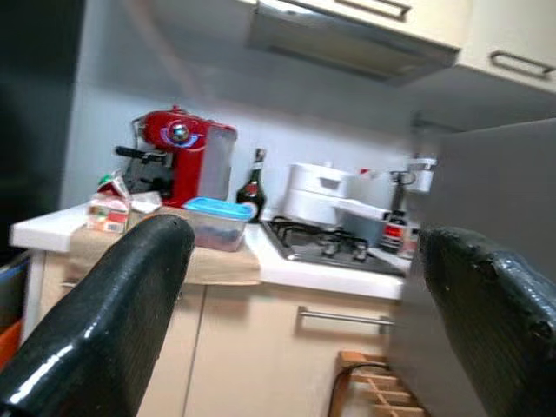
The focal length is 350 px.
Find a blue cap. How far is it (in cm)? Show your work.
Position in the image: (228, 213)
Edge pixels: (187, 202), (252, 215)
Apparent size = √((252 - 187)² + (215 - 202)²) = 66 px
Physical size ≈ 12.6 cm
Distance from the camera = focal length · physical size / apparent size = 350 · 12.6 / 66 = 66.8 cm
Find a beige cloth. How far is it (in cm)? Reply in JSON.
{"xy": [211, 267], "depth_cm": 62.3}
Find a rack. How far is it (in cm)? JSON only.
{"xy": [393, 399], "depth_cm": 60.8}
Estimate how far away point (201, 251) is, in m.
0.637
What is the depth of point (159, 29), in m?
1.068
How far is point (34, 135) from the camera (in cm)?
84.7
